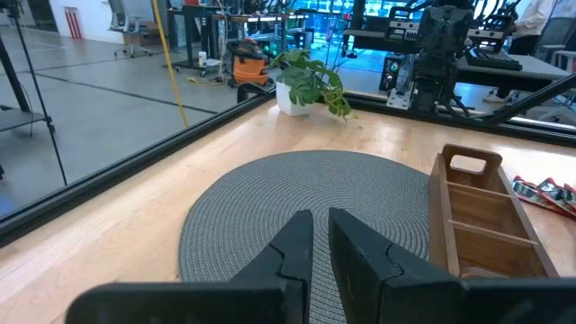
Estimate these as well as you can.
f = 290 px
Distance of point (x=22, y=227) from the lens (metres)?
Approximately 0.290 m
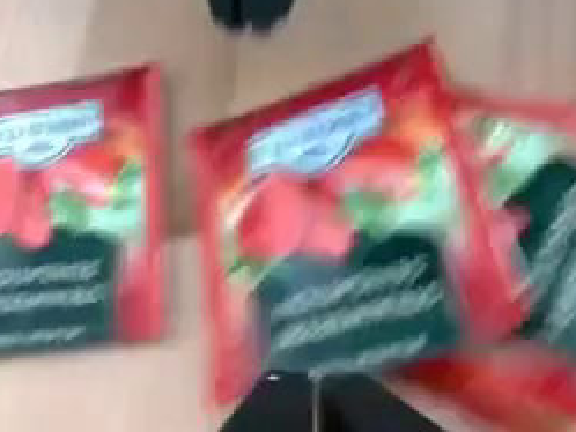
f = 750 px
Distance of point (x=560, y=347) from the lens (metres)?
Approximately 0.149 m
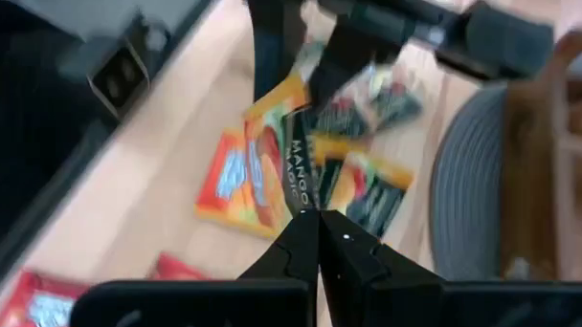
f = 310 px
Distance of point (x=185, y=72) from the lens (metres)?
Approximately 0.263 m
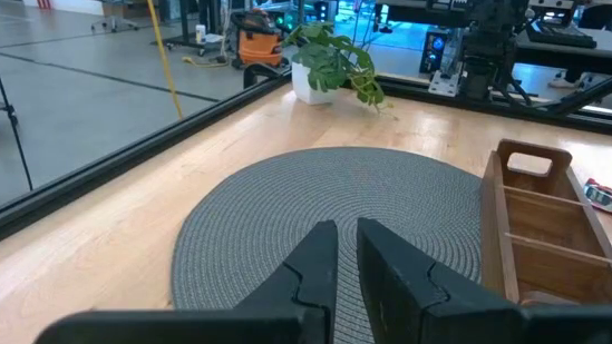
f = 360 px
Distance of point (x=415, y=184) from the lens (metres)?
Approximately 0.416 m
